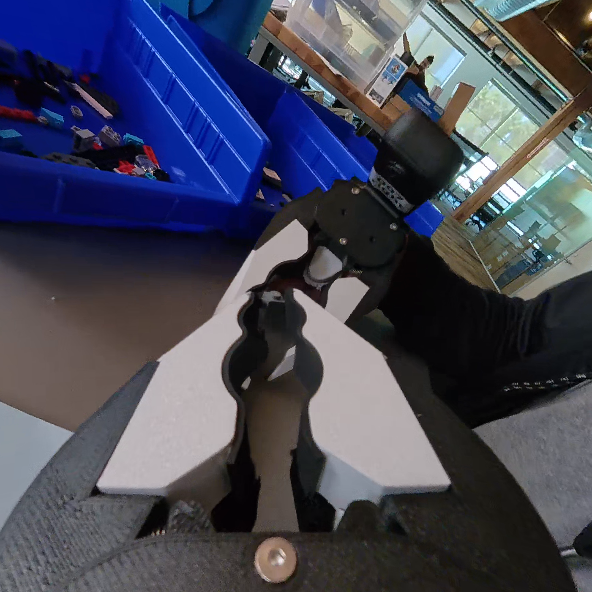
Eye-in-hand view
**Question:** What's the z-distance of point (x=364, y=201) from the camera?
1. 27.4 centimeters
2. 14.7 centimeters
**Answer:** 1.

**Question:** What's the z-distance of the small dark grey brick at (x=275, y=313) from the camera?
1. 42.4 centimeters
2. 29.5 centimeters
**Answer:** 2.

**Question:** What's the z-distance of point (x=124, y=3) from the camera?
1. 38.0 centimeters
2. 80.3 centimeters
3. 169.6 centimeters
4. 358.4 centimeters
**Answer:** 1.

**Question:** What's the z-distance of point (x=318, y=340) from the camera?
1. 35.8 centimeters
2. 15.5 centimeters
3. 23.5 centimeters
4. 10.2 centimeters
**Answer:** 4.

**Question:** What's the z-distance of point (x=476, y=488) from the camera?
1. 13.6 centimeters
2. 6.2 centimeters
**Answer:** 2.

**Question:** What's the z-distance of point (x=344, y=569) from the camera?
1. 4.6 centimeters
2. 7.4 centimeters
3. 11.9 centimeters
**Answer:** 1.

